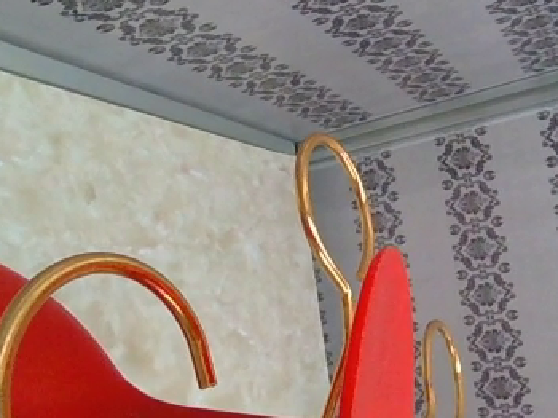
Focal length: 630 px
> Which is nearer in depth, the point at [506, 205] or the point at [123, 47]?
The point at [123, 47].
> What's the camera's distance to the point at [32, 2] (centimetres)?
47.1cm.
> Quick one: depth of the point at [471, 241] (centimetres)?
79.3cm.
> distance from the point at [506, 205] to the point at [400, 222] (centimetres)?
14.2cm.
> So how far away from us is the point at [400, 222] in this picture (centimetres)?
84.5cm.
> Give me the direct distance from the point at [32, 2] to the point at [372, 153]. Answer in centimetres.
50.9cm.
> Let me know the depth of the point at [356, 133]. Answer in centimetres.
86.4cm.
